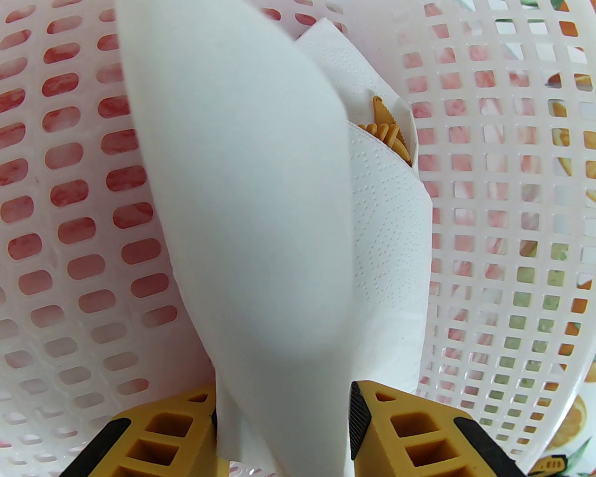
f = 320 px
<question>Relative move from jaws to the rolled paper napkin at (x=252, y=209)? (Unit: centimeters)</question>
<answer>Left by 0.2 cm; up by 6.1 cm; back by 0.7 cm</answer>
